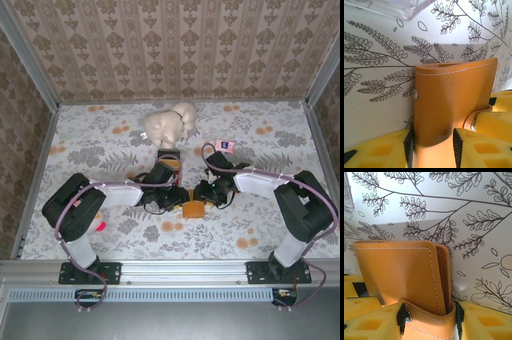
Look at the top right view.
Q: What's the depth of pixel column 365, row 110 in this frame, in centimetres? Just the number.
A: 6.8
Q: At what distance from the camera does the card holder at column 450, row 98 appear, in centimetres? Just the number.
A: 8.3
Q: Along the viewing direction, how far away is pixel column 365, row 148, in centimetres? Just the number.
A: 6.5
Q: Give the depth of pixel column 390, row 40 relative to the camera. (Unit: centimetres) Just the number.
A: 6.4
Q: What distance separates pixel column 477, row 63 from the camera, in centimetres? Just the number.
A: 8.9
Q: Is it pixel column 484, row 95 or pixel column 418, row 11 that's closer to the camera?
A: pixel column 418, row 11
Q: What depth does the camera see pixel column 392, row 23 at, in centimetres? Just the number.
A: 6.2
